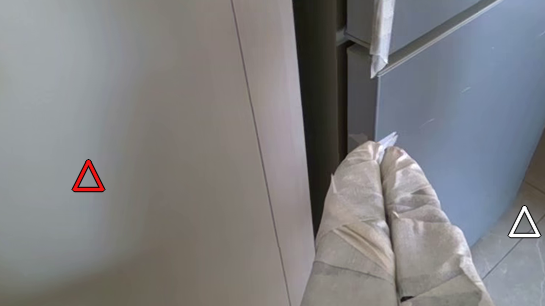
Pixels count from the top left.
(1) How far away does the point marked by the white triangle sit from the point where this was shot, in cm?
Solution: Approx. 128.0 cm.
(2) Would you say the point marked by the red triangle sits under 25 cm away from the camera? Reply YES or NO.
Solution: NO.
